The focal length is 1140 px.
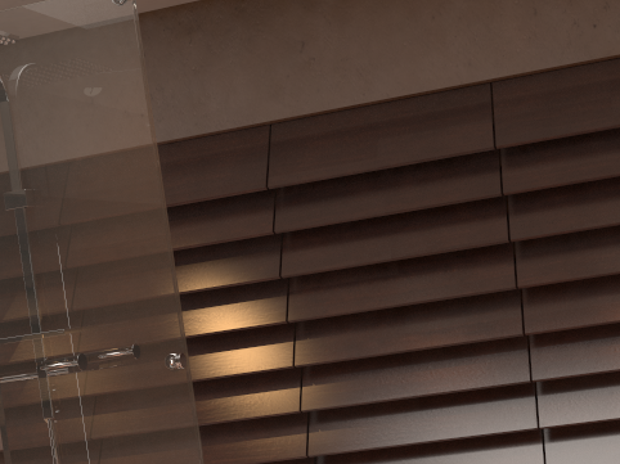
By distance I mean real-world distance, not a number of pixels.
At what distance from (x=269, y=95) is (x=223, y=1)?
1.51 ft

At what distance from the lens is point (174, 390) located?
125 inches

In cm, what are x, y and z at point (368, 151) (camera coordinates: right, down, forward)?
(24, -34, 474)

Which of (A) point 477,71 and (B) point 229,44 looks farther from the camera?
(B) point 229,44

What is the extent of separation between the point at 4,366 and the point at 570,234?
2666 millimetres

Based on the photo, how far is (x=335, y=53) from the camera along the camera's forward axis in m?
4.83

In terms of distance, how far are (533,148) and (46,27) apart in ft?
7.53

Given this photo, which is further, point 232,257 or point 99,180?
point 232,257

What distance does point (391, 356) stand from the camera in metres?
4.76

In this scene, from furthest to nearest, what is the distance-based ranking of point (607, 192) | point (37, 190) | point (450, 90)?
point (450, 90), point (607, 192), point (37, 190)

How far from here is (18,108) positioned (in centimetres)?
269

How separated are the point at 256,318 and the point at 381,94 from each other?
3.54ft

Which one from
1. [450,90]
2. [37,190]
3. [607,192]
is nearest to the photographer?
[37,190]

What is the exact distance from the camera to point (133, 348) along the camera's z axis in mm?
3006

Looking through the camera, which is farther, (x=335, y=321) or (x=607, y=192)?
(x=335, y=321)

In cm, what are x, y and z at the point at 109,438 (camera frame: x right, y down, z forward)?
(-48, 50, 283)

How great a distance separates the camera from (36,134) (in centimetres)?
275

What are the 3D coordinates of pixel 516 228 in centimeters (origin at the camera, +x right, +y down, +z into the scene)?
(83, -2, 452)

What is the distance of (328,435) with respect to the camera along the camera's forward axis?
15.7ft

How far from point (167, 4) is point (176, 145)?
2.19ft

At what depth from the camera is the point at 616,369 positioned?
14.3ft

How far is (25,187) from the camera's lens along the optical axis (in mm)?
2663

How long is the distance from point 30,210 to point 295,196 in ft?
7.52
